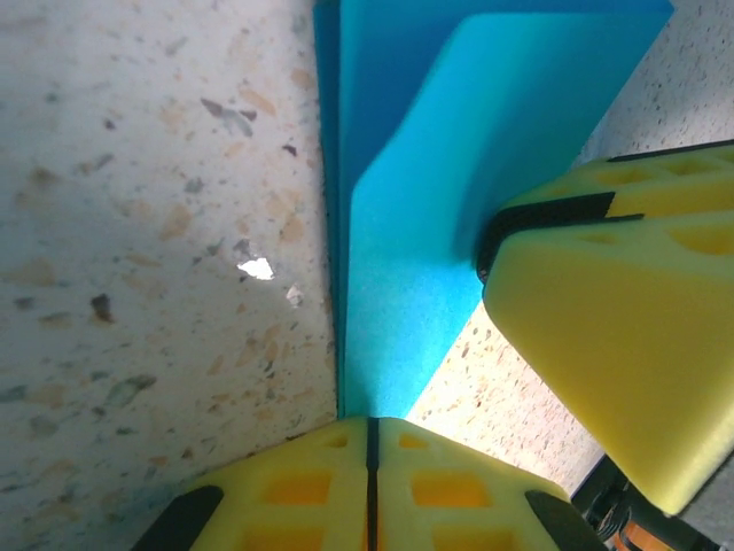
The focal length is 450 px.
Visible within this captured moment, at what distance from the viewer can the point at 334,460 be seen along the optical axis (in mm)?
71

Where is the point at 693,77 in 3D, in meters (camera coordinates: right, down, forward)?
(0.118, -0.071, 0.160)

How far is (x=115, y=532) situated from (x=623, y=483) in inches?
15.22

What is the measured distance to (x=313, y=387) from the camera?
7.9cm

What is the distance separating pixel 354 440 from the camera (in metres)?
0.08

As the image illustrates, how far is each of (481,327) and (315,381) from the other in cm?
5.3

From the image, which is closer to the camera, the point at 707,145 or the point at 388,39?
the point at 388,39

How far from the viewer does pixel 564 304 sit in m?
0.07

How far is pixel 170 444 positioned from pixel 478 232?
64mm

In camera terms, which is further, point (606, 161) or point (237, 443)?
point (606, 161)

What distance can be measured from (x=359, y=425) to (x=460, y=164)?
5.0cm

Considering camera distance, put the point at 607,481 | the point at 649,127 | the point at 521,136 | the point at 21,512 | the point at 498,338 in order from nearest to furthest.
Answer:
the point at 21,512, the point at 521,136, the point at 498,338, the point at 649,127, the point at 607,481

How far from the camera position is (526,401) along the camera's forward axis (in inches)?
6.36

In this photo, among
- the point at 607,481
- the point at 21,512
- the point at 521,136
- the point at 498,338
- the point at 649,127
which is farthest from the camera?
the point at 607,481

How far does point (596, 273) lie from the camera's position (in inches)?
2.40

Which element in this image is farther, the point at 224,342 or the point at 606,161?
the point at 606,161

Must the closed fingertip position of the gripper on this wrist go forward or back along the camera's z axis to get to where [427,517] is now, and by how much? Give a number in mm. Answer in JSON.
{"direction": "back", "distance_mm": 36}

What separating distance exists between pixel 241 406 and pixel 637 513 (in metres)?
0.39

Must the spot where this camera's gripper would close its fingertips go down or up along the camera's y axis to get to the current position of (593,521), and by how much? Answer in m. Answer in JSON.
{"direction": "down", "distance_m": 0.157}

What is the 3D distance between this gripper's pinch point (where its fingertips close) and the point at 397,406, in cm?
0.9

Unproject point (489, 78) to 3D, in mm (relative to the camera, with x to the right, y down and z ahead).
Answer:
(19, -31, 69)

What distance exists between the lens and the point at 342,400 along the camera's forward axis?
0.08 metres

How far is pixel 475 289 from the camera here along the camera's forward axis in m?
0.10

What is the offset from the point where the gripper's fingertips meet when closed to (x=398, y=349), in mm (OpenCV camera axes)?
(5, -20, -5)

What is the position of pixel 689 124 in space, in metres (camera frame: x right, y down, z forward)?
(0.130, -0.060, 0.177)

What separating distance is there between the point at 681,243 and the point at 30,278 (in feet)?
0.26

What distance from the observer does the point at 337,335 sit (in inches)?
3.05
